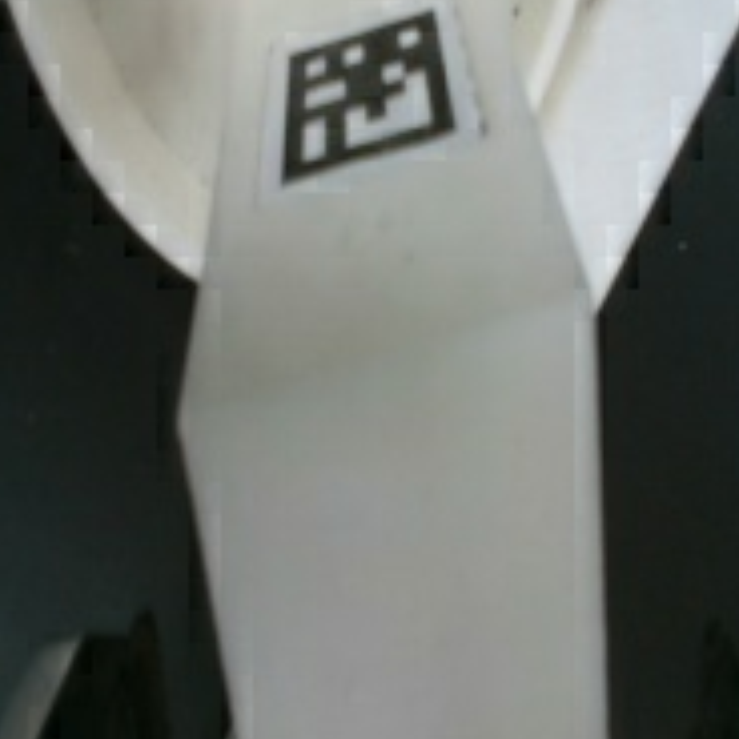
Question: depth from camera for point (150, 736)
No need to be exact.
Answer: about 8 cm

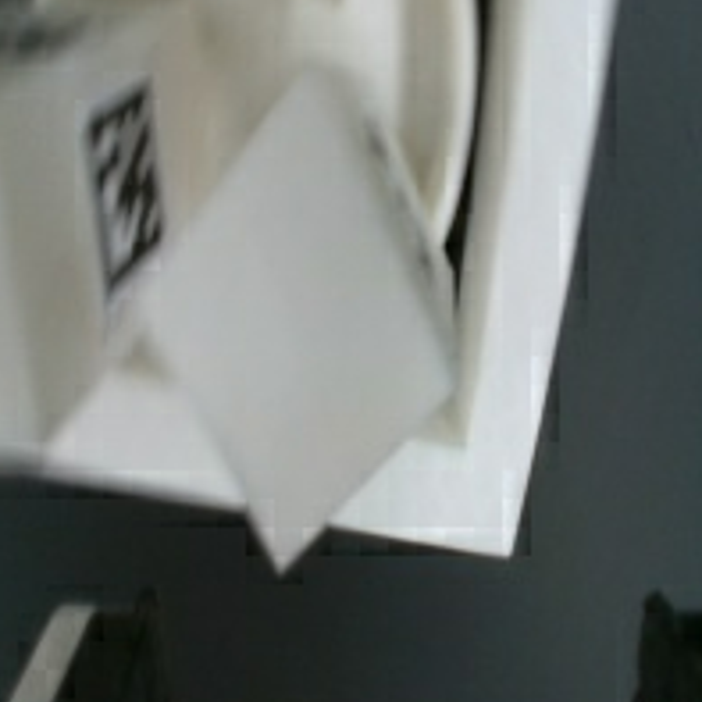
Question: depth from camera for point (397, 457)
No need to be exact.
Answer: about 16 cm

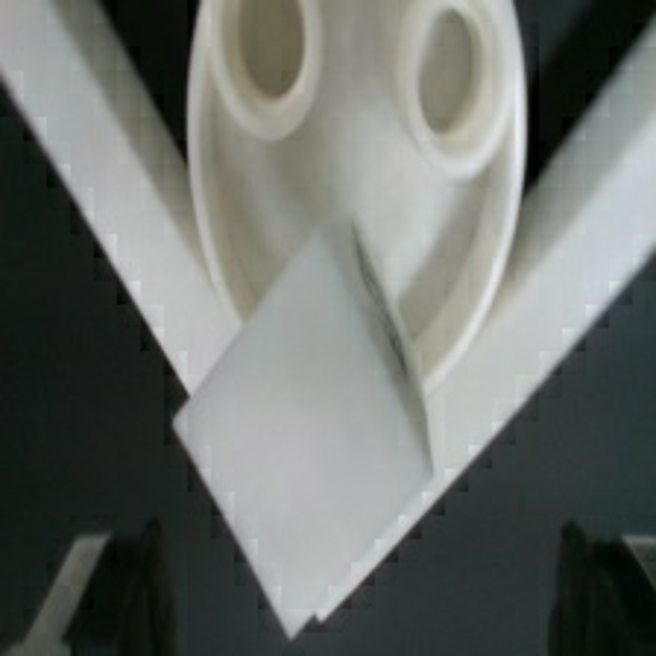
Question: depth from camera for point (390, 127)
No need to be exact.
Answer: about 16 cm

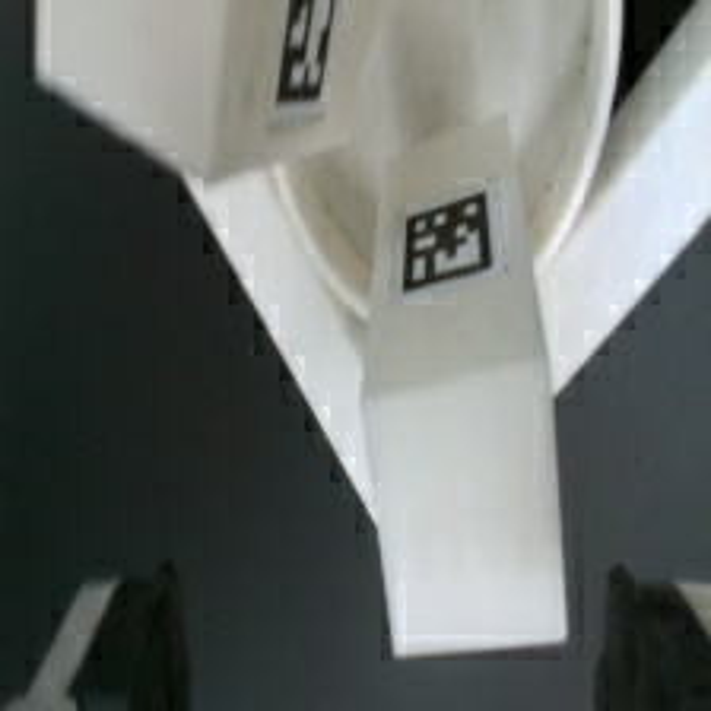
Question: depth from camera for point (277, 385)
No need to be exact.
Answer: about 20 cm

